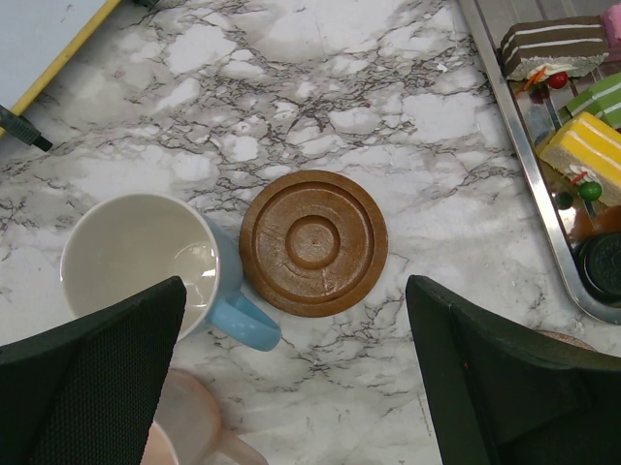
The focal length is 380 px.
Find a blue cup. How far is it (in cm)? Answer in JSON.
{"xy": [139, 239], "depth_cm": 23.7}
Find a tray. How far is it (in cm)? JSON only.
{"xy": [531, 121], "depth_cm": 29.4}
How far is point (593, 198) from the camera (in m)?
0.269
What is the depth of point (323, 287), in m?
0.279
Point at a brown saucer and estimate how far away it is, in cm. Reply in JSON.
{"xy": [313, 239], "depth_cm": 28.5}
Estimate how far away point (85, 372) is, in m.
0.084
